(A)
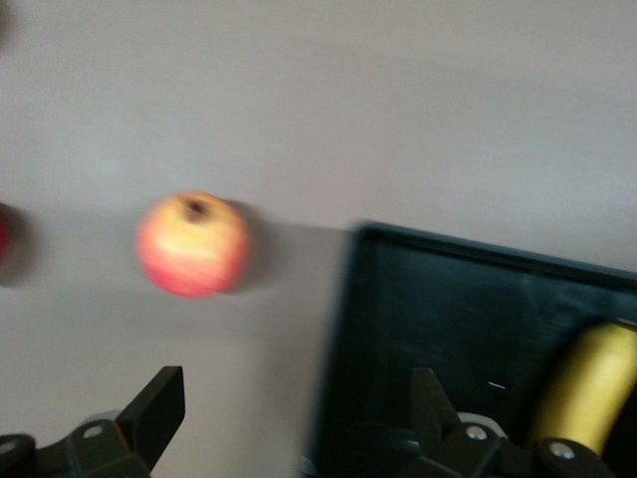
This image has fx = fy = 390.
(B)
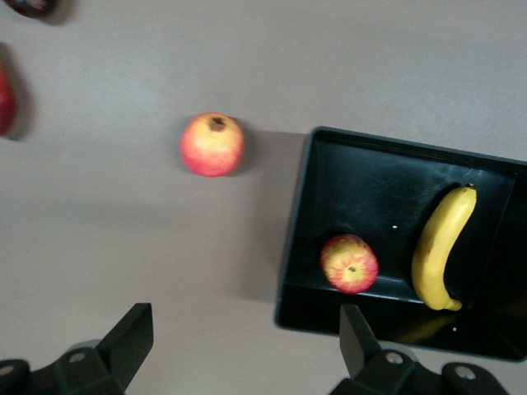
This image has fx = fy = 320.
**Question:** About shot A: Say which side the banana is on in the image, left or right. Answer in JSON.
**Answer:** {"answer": "right"}

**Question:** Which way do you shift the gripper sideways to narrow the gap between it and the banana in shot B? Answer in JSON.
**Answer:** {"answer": "right"}

